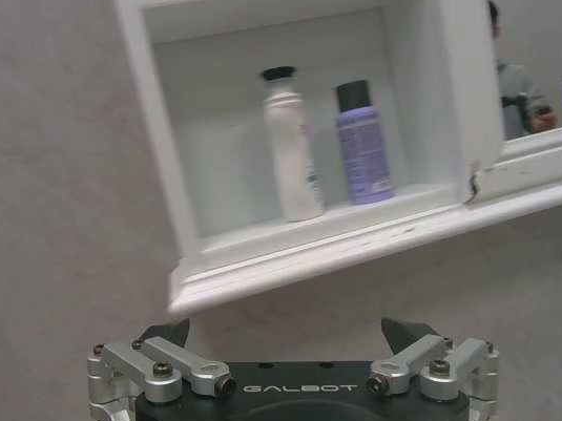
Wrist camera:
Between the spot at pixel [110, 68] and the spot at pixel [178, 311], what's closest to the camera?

spot at pixel [178, 311]

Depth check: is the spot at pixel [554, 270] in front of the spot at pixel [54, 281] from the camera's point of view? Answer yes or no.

no

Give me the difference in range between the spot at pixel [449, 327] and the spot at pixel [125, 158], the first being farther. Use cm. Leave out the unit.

10.7

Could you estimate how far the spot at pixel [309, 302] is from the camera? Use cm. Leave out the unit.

45.8

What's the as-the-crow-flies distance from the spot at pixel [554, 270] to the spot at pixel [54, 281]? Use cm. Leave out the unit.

60.1

